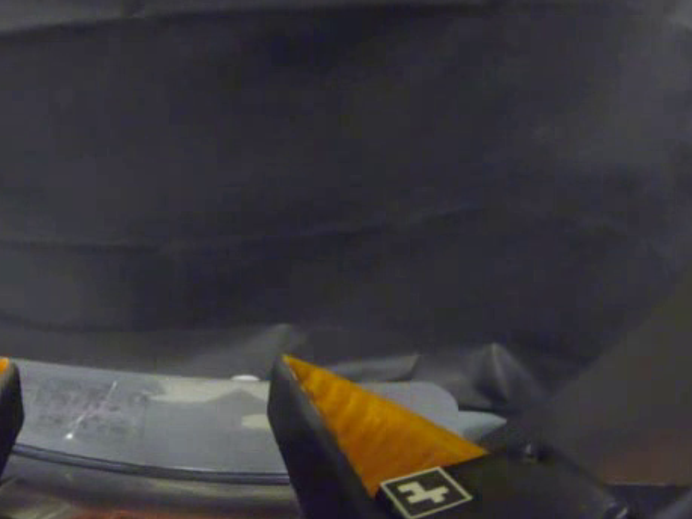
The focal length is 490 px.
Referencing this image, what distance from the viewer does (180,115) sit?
1.306 ft

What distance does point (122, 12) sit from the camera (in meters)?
0.294

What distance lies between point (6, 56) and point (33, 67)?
27mm

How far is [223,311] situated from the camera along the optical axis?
2.492ft

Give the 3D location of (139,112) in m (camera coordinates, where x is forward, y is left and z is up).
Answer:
(0.385, 0.180, 0.150)

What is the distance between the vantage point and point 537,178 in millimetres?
609

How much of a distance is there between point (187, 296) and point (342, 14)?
514mm

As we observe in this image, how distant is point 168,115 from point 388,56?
0.689 ft

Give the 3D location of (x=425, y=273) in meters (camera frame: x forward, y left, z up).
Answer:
(0.753, -0.127, -0.028)

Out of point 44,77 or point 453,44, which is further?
point 453,44

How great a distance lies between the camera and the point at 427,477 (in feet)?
0.304

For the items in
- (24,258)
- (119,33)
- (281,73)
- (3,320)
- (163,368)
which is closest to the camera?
(119,33)

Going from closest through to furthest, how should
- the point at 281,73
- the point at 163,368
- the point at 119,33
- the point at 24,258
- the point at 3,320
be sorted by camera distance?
the point at 119,33, the point at 281,73, the point at 24,258, the point at 3,320, the point at 163,368

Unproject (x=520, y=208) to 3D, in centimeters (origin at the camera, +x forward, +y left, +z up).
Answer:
(66.1, -25.7, 6.8)

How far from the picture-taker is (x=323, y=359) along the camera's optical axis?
0.958 m

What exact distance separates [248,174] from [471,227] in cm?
33.8

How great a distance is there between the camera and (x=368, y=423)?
0.408 feet

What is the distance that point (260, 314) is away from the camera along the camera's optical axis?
78.9cm

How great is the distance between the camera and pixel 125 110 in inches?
14.93

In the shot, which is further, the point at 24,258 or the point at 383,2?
the point at 24,258

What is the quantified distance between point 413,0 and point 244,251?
400mm

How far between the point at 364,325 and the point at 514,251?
298mm

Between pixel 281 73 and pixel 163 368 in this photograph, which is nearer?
pixel 281 73
